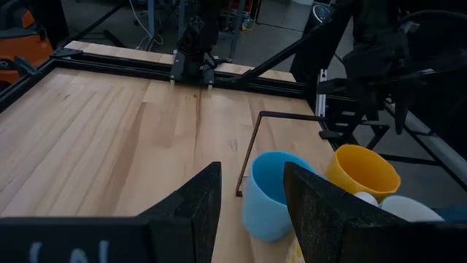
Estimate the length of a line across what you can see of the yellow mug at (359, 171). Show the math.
Real size ≈ 9.0 cm
Edge pixels: (333, 158), (396, 189)
Size in the image = √((396 − 333)² + (189 − 158)²) = 70 px
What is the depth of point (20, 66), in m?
0.566
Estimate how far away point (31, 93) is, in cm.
53.1
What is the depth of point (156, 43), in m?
3.093
